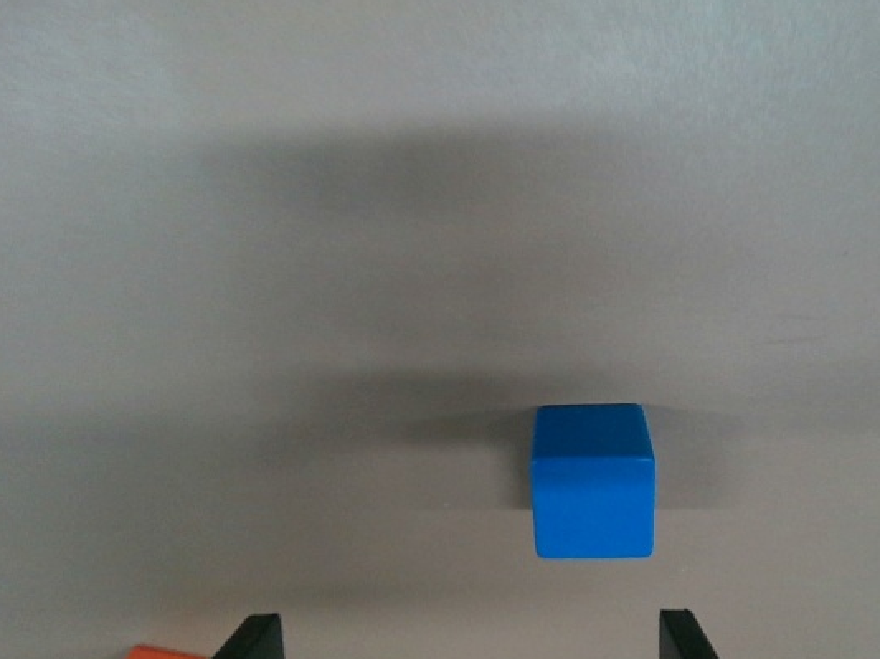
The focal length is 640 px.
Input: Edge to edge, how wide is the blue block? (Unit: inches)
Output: around 1.9 inches
